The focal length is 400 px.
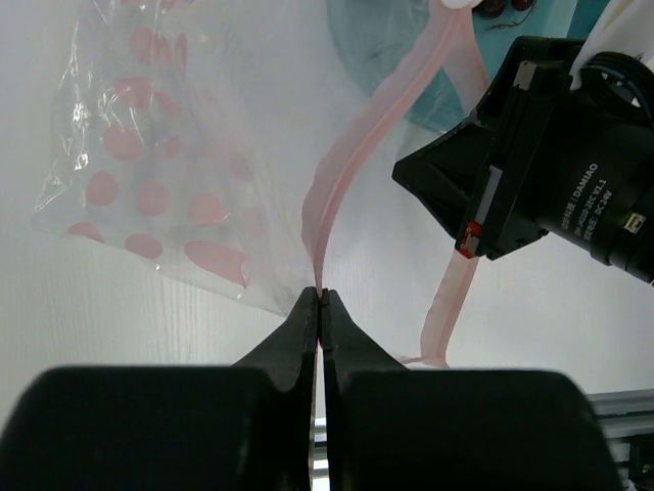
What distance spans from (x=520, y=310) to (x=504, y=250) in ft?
0.880

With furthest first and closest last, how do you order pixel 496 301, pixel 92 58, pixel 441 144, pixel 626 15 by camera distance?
pixel 496 301
pixel 92 58
pixel 441 144
pixel 626 15

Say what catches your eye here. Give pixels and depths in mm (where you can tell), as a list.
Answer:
- white worktop [102,317]: 356 mm
- clear zip-top bag [164,174]
- pink zipper [353,164]

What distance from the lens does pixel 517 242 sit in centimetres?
19.4

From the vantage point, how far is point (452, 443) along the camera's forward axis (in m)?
0.031

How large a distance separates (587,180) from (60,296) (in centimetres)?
39.6

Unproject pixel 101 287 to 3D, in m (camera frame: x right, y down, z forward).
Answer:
(-0.203, 0.035, 0.354)

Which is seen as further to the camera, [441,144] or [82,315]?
[82,315]

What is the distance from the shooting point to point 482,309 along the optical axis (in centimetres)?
41.4

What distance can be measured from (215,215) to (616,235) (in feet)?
0.996

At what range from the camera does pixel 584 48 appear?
5.82 inches

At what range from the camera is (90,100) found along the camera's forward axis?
0.344 meters

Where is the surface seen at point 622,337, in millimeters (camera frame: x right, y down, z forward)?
(332, 99, 444)

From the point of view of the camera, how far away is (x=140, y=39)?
13.67 inches

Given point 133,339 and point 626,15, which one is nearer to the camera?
point 626,15

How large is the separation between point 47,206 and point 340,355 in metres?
0.361

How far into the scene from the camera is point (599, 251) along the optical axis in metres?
0.160

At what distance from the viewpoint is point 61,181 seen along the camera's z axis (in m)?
0.344
